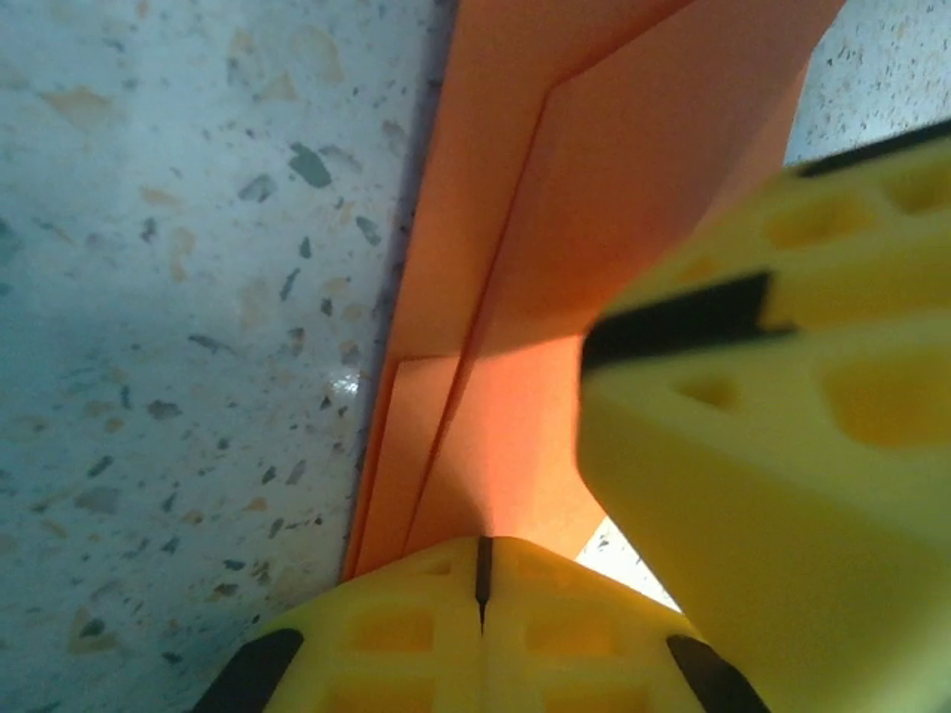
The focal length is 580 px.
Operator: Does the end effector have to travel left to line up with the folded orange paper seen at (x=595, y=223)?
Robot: no
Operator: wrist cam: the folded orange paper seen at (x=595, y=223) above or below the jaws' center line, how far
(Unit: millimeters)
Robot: up by 51 mm
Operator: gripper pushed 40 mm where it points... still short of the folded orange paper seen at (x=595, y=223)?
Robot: no
